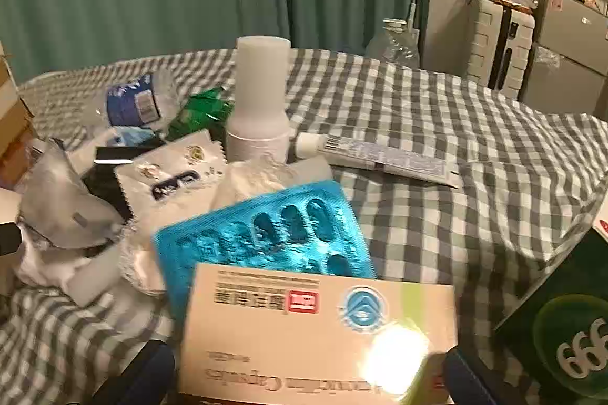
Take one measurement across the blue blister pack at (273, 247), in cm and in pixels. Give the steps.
Actual size ≈ 9.5 cm
Edge pixels: (163, 276), (358, 226)
Size in the image = sqrt((358 - 163)^2 + (276 - 226)^2) = 201 px
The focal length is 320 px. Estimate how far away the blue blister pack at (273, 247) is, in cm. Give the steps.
Distance = focal length * actual size / size in the image = 320 * 9.5 / 201 = 15.1 cm
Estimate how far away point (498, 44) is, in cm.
99.8
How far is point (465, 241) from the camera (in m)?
0.172
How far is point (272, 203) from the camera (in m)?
0.147
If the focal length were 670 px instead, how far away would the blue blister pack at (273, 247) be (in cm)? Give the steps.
Distance = focal length * actual size / size in the image = 670 * 9.5 / 201 = 31.7 cm
